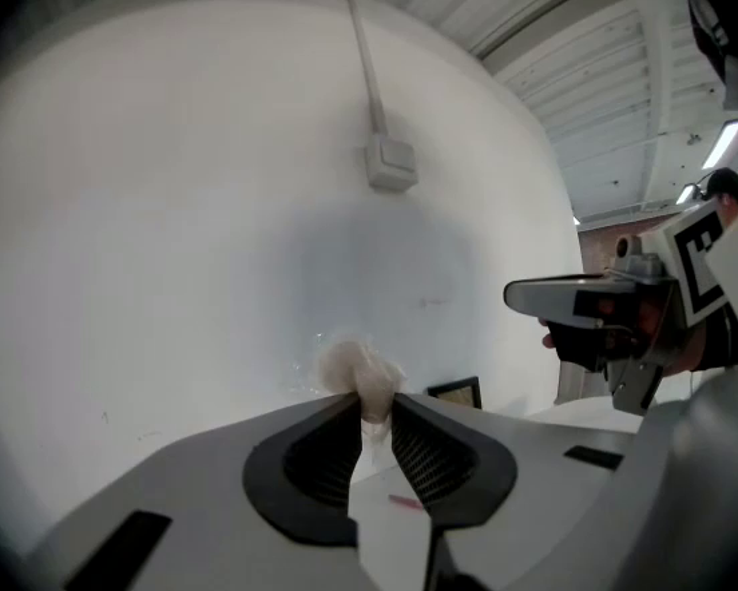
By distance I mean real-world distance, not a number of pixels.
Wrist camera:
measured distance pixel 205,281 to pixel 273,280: 3.6 inches
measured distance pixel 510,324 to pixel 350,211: 21.2 inches
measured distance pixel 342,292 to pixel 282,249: 4.2 inches
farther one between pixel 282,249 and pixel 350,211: Pixel 350,211
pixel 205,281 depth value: 8.9 inches
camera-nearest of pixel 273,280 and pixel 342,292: Pixel 273,280
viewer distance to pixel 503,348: 19.8 inches
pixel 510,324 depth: 20.4 inches
